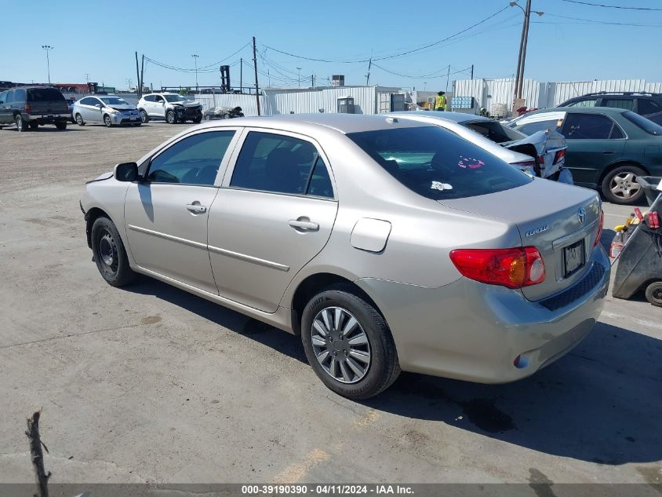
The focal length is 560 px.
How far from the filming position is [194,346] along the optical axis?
14.0 ft

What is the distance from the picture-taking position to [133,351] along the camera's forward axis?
4.18m

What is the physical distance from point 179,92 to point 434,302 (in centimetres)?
7692

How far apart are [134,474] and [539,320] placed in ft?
7.27

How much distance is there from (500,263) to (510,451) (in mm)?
1053

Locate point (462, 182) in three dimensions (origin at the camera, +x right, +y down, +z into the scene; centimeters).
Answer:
(82, -41, 351)

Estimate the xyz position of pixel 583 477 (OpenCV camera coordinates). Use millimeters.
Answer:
(1264, 1148, 2804)

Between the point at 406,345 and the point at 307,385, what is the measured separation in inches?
35.9

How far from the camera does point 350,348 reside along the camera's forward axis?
3.37m

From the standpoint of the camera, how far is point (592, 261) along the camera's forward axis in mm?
3555

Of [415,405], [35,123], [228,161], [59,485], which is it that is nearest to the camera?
[59,485]

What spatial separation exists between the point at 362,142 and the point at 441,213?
87 cm

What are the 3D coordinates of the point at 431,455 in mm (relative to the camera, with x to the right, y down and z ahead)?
(537, 1103, 2980)

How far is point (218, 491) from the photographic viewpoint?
8.98 feet

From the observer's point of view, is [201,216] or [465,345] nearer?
[465,345]

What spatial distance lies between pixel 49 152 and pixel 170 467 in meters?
17.6

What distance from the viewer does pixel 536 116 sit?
383 inches

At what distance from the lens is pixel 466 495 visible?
269 cm

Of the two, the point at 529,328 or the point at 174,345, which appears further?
the point at 174,345

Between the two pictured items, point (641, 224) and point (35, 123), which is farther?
point (35, 123)

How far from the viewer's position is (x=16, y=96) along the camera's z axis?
85.3 feet

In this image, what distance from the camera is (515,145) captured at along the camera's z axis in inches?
269

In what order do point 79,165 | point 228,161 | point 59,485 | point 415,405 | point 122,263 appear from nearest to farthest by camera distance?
point 59,485
point 415,405
point 228,161
point 122,263
point 79,165
